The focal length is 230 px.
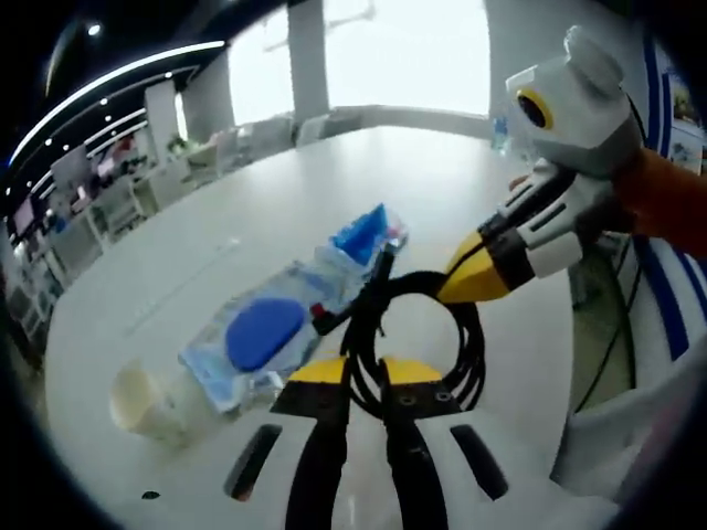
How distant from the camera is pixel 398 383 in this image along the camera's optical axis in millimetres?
80

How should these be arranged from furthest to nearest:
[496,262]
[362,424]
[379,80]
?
[379,80] > [362,424] > [496,262]

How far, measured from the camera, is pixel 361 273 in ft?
1.056

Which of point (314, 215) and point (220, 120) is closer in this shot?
point (314, 215)

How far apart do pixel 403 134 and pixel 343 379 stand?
1500 millimetres

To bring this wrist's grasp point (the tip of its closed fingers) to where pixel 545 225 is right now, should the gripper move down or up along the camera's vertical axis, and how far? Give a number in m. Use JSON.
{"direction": "up", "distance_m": 0.068}

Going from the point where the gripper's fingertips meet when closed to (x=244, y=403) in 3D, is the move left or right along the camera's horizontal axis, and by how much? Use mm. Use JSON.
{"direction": "left", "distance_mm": 116}

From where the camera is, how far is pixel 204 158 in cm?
233.8

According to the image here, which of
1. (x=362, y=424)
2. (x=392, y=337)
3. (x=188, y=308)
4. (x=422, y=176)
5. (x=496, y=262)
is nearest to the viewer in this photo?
(x=496, y=262)

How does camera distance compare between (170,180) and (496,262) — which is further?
(170,180)

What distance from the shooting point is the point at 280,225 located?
0.455 m

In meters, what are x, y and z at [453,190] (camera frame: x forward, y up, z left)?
(0.569, 0.182, -0.237)

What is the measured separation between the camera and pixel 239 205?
1.832ft

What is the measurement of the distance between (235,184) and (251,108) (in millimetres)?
3518

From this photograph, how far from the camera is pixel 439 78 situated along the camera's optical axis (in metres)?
1.578

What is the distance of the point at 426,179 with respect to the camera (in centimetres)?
63.0

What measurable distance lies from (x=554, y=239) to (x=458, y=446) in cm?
10.1

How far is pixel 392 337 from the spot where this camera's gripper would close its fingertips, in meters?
0.134

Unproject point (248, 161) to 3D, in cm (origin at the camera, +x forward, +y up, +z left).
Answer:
(209.2, 102.2, 121.0)

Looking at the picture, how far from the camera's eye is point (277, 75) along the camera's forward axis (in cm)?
238.1

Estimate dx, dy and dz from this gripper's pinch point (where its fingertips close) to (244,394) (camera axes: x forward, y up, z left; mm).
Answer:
(55, -82, 113)

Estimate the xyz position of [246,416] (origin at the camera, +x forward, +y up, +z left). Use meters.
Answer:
(0.173, -0.157, 0.116)

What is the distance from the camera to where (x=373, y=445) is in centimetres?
15.6

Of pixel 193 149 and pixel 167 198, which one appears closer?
pixel 167 198

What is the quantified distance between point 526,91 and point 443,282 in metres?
0.132

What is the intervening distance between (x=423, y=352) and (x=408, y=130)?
161.9 cm

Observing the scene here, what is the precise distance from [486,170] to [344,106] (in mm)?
2181
